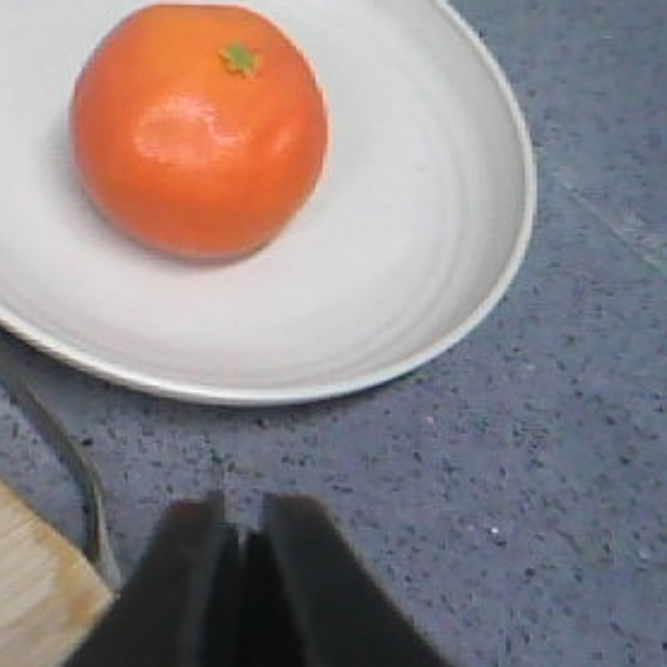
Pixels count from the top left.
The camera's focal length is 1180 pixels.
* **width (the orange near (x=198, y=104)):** 3 in
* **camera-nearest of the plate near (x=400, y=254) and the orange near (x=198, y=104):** The orange
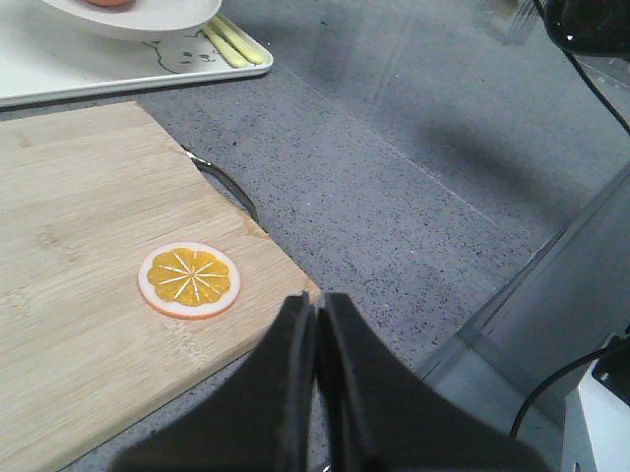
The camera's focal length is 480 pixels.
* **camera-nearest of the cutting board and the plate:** The cutting board
